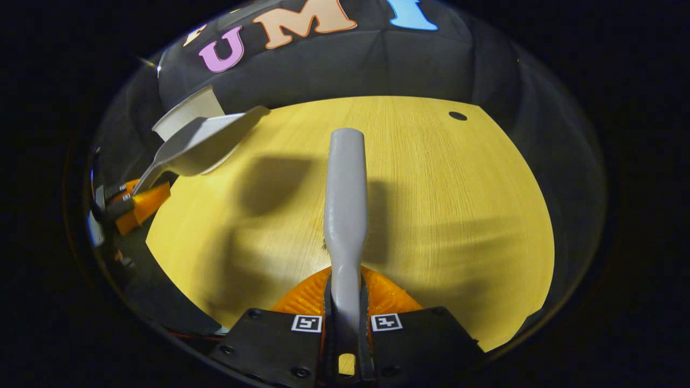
The distance from the camera to point (x=262, y=312) comes out to 0.07 metres.
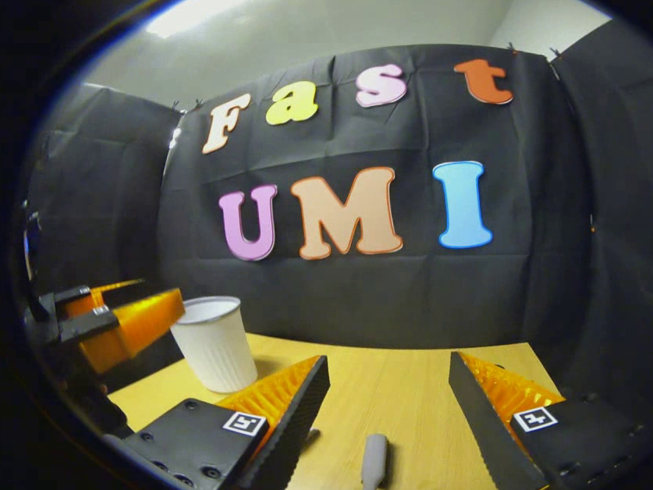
The distance from the camera to point (x=289, y=396) comes out to 0.09 metres.
